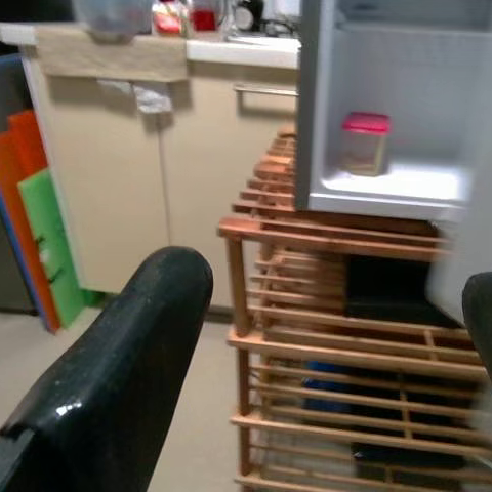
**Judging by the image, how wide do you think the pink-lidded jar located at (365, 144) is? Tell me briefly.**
Looks like 6.0 cm.

